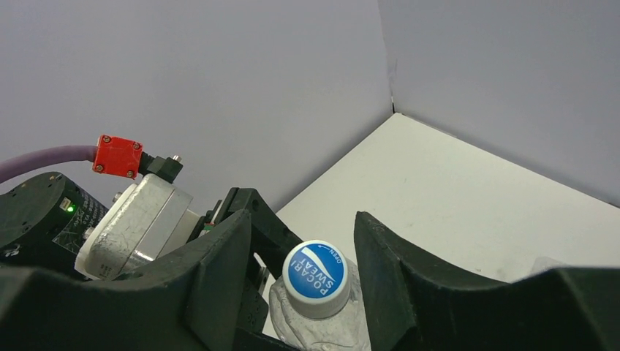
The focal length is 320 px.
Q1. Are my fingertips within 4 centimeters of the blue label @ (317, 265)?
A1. Yep.

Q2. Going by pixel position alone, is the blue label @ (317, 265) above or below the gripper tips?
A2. Below.

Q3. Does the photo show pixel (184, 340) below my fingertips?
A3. Yep.

